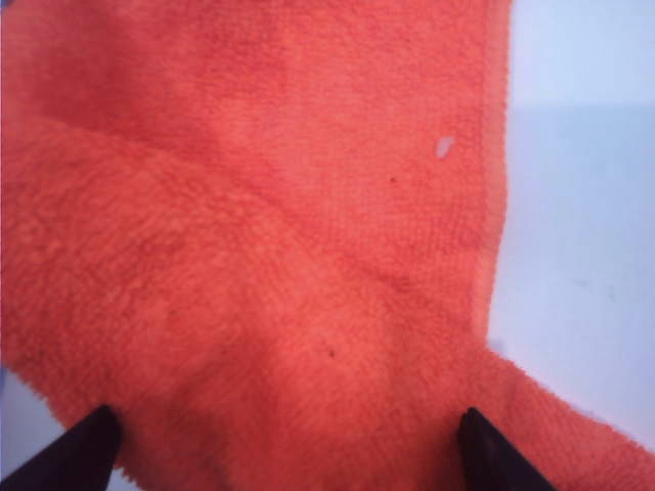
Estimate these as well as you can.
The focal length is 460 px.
the surface at (486, 355) depth (from camera) (cm): 12.1
depth reading for the surface at (295, 202) (cm): 12.2
3D distance between the surface at (486, 355) and the surface at (355, 120) (cm): 7.1
camera range to the surface at (488, 357) (cm): 12.0
